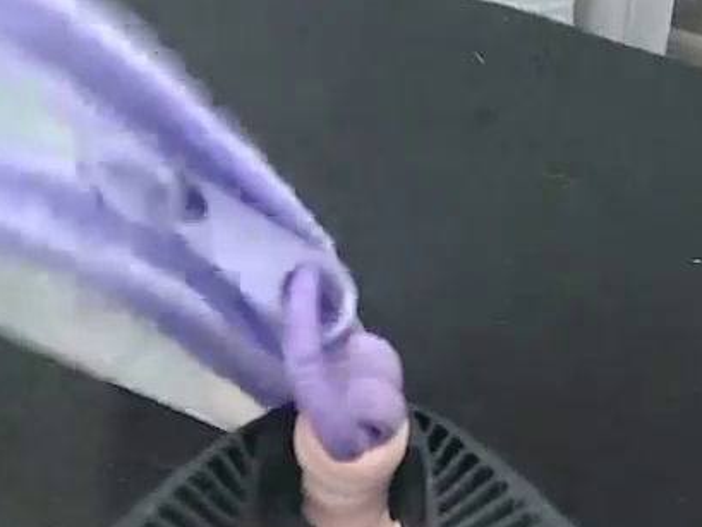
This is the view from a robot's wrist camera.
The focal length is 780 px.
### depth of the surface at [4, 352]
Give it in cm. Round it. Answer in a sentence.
The surface at [4, 352] appears at a camera distance of 30 cm.

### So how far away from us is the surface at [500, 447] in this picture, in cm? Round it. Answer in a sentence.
The distance between the lens and the surface at [500, 447] is 27 cm.

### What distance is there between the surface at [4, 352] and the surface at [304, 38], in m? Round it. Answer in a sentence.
The surface at [4, 352] and the surface at [304, 38] sit about 0.19 m from each other.

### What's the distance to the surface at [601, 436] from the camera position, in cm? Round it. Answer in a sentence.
The surface at [601, 436] has a depth from the camera of 27 cm.

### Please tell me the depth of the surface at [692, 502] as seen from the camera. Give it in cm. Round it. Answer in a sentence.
The distance between the lens and the surface at [692, 502] is 25 cm.

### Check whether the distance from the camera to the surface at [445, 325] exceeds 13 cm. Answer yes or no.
yes

